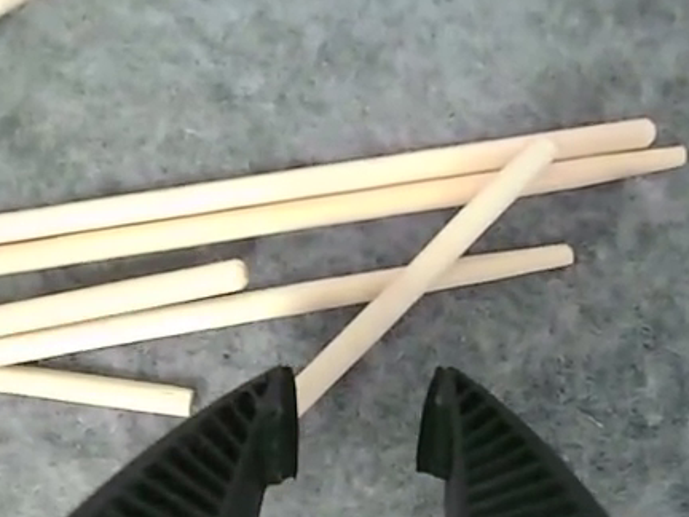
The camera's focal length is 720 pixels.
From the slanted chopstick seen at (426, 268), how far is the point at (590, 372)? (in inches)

1.6 in

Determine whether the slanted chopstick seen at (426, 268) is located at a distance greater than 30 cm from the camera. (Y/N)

N

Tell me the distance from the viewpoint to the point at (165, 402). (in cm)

13.6 cm

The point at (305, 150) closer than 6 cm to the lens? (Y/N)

N

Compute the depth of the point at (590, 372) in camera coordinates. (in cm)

14.2 cm

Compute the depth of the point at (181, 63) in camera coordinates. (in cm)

14.0 cm

